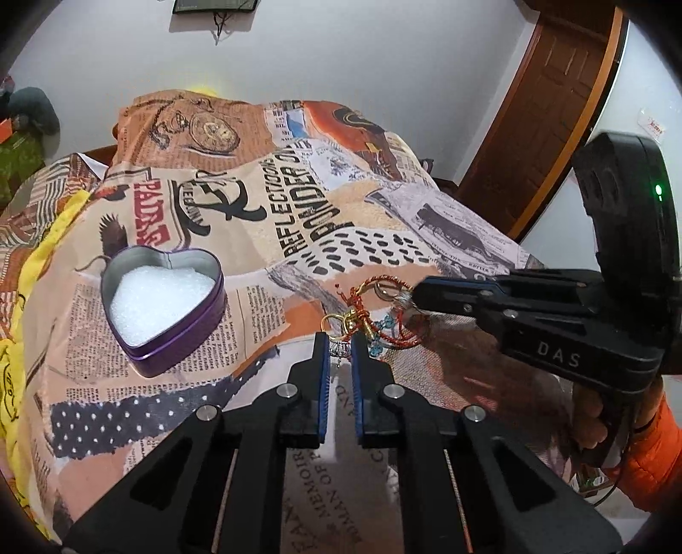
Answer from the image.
[request] Quick one: how much further out is point column 456, row 69 than point column 232, row 151? (Unit: cm) Leave out the unit.
[reply] 78.5
[request] How much distance separates the camera from point column 353, row 467? (Unit: cm) Leave out the unit.
[reply] 9.5
[request] depth of point column 325, row 268
(Unit: cm) Leave out the unit.
[reply] 19.4
[request] What distance is point column 530, row 239 from the camera at? (Unit: cm) Leave out the unit.
[reply] 105.6
[request] distance from camera to point column 368, row 310? (Unit: cm) Leave out the unit.
[reply] 18.0
[request] Work out how far point column 232, row 151 is from point column 456, row 69. (Unit: cm) Leave out the unit.
[reply] 175.2
